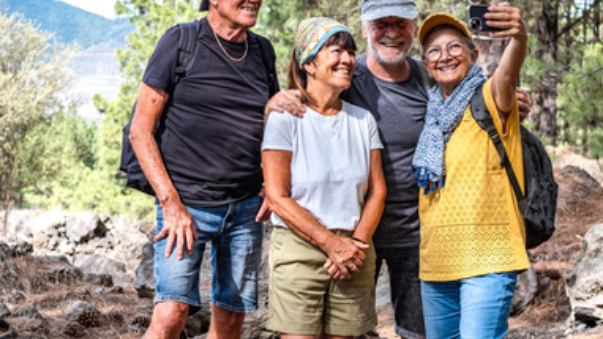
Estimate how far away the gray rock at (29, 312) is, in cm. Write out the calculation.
Opposite edges: (11, 314), (43, 317)
True span ≈ 32.8 cm
Span in pixels = √((43 - 11)² + (317 - 314)²) = 32 px
Focal length ≈ 780 px
Distance = focal length × true span / span in pixels = 780 × 32.8 / 32 = 799.5 cm
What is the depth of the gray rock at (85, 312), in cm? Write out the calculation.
Opposite edges: (66, 307), (101, 321)
True span ≈ 35.3 cm
Span in pixels = √((101 - 66)² + (321 - 307)²) = 38 px
Distance = focal length × true span / span in pixels = 780 × 35.3 / 38 = 724.6 cm
